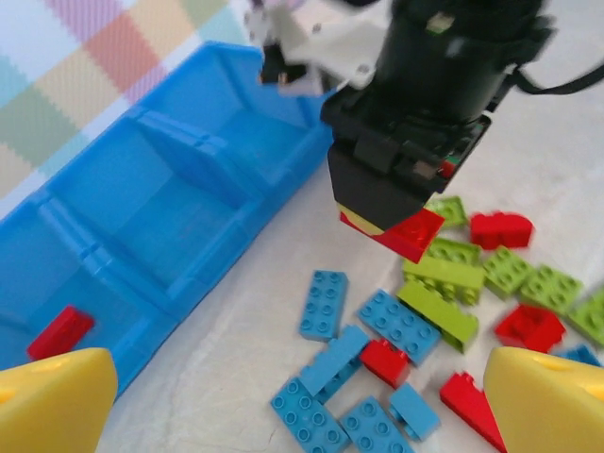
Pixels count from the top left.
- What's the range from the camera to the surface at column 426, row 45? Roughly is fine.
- 145 millimeters
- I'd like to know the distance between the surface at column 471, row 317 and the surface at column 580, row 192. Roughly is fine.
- 172 millimeters
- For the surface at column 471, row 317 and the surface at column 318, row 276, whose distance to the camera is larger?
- the surface at column 318, row 276
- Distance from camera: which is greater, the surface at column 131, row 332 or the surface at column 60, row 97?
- the surface at column 60, row 97
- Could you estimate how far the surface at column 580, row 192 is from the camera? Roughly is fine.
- 337 millimeters
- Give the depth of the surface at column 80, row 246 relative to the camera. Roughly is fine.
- 350 millimeters
